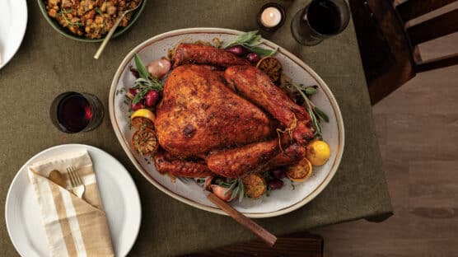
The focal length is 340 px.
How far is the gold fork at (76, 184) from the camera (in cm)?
108.0
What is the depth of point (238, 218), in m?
1.101
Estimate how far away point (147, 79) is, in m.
1.108
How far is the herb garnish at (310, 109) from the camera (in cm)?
117.2
